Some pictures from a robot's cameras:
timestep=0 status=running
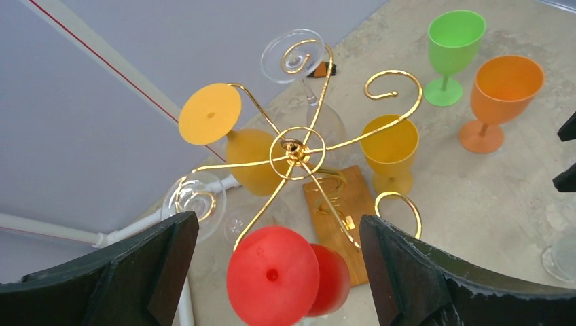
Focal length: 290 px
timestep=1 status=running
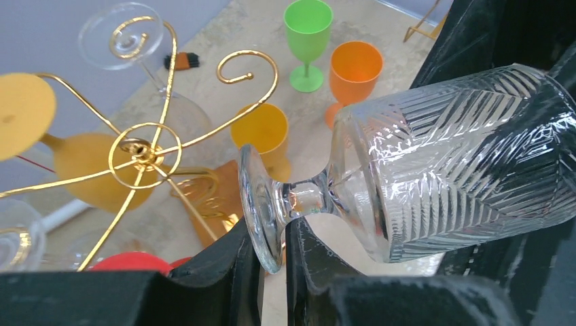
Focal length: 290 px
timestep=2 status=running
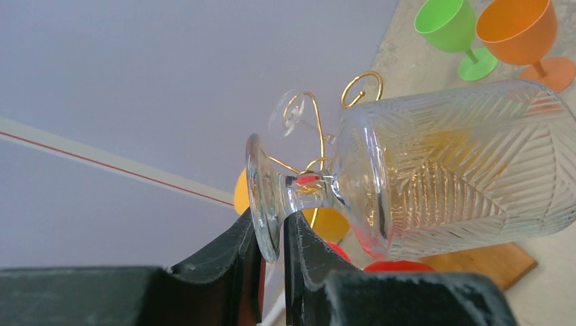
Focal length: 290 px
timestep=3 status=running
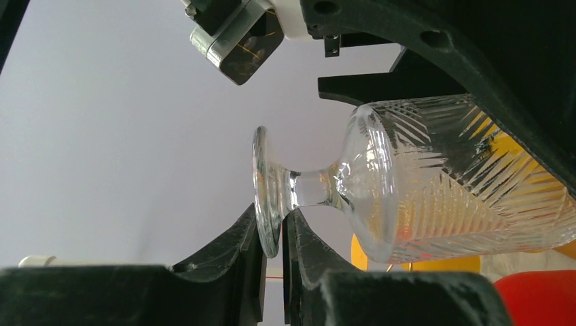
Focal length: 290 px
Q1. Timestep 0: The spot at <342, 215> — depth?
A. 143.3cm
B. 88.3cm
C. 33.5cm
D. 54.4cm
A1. D

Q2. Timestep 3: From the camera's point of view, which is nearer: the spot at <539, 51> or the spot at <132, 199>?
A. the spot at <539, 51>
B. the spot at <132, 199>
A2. A

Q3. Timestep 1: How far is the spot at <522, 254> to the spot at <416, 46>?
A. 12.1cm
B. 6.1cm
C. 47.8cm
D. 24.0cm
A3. C

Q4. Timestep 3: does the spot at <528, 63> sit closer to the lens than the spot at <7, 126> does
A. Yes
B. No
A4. A

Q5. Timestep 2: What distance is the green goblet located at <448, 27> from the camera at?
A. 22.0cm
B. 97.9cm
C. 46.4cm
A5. C

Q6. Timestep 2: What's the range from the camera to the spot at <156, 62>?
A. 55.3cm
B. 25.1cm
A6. A

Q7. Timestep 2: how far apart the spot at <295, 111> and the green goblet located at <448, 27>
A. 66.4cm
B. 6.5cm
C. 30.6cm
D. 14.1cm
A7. C

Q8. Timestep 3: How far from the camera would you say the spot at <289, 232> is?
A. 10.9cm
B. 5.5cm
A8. A

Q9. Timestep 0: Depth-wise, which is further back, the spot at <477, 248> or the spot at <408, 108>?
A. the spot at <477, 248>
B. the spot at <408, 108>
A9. B

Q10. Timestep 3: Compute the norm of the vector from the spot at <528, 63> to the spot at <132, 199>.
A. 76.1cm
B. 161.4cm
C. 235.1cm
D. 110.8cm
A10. A

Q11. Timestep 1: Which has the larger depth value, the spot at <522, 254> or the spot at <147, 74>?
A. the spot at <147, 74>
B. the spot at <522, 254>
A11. A

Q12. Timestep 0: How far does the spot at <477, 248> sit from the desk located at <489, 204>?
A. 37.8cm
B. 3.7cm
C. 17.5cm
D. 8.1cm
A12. D

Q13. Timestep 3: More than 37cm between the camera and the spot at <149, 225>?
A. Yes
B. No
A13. A

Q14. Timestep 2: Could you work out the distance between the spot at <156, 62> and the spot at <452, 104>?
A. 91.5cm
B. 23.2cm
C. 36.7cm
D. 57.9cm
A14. D

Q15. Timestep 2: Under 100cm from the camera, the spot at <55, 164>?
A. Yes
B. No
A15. A

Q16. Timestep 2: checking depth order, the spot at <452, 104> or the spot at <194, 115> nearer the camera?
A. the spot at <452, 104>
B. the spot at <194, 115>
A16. A

